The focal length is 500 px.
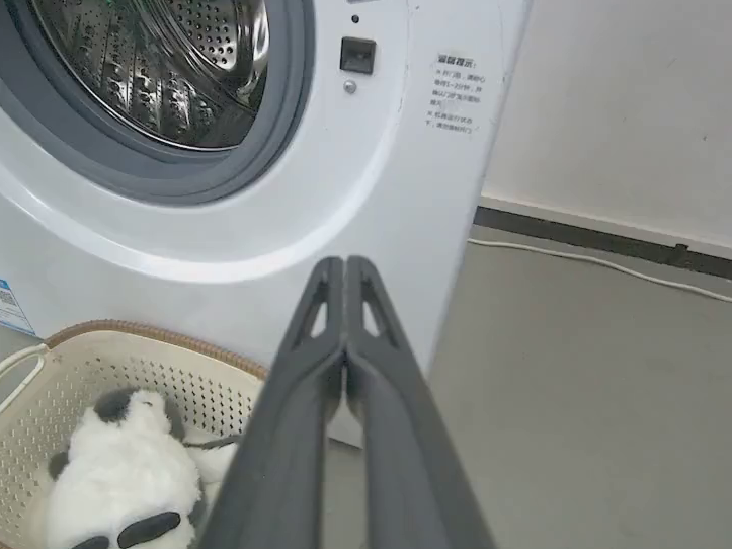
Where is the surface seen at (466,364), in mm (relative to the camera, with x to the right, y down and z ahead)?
(146, 131, 752)

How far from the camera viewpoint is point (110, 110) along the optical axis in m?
0.511

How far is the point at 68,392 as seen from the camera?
55.6 centimetres

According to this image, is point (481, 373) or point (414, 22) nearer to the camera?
point (414, 22)

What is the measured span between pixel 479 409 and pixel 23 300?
623mm

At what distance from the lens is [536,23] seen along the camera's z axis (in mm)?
727

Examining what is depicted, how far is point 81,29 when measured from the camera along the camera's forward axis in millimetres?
506

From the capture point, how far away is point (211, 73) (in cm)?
69.4

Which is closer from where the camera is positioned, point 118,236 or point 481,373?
point 118,236

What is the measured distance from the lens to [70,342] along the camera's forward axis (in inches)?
21.12

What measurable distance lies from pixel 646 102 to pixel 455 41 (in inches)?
24.79

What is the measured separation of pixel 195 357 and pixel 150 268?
0.376 feet

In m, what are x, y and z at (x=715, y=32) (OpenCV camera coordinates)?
(0.482, -0.334, 0.677)

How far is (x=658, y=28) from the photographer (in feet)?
2.272

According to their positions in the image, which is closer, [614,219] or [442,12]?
[442,12]

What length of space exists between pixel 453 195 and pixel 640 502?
508 millimetres

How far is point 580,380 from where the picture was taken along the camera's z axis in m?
0.748

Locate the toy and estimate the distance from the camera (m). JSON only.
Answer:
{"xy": [122, 491], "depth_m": 0.447}
